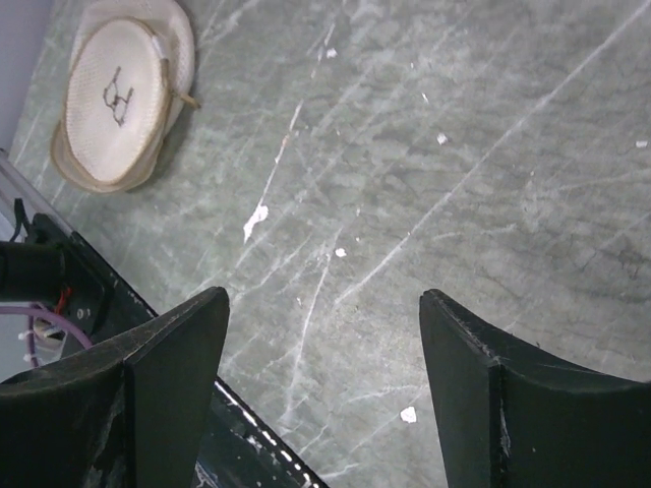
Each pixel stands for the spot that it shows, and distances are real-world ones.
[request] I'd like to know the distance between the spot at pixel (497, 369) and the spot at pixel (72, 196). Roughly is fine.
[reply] Around 551 millimeters.
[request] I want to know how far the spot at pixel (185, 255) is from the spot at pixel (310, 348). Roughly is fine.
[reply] Around 154 millimeters.
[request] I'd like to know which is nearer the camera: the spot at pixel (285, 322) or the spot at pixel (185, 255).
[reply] The spot at pixel (285, 322).
